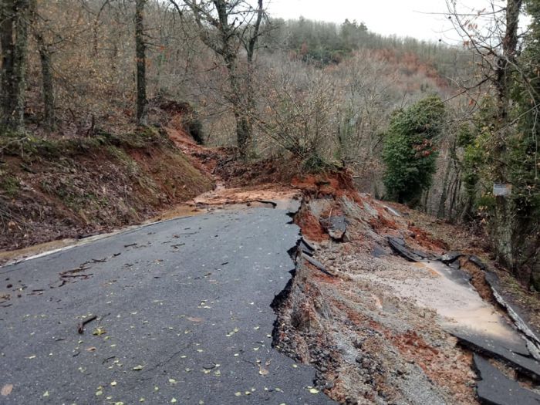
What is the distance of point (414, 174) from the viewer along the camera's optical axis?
2397 centimetres

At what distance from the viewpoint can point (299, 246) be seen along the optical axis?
6.52 m

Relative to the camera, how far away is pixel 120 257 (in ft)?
18.5

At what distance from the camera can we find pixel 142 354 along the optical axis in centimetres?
304

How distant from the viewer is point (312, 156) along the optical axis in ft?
39.0

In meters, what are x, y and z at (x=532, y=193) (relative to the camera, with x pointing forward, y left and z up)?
(9.87, -6.97, 0.25)

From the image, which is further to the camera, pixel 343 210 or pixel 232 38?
pixel 232 38

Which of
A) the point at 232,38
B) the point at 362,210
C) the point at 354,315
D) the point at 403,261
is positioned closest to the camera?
the point at 354,315

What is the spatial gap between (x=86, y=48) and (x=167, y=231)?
8.52 metres

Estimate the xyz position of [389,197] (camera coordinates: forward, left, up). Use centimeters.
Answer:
(2620, -839, 33)

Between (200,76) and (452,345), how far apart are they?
16.5m

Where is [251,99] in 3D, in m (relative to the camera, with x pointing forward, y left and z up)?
(12.99, 0.66, 3.61)

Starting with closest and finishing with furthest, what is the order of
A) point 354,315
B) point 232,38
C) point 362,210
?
point 354,315 < point 362,210 < point 232,38

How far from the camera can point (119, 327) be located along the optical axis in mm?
3473

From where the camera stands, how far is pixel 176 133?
2134cm

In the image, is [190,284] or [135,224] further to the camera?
[135,224]

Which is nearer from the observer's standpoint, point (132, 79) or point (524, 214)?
point (524, 214)

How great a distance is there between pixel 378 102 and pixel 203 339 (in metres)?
30.9

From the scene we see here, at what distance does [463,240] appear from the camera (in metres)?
14.7

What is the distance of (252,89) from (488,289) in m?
9.36

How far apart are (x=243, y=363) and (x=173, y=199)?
8022 millimetres

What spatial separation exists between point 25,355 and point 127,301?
110 centimetres

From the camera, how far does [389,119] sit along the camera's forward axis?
29812 mm
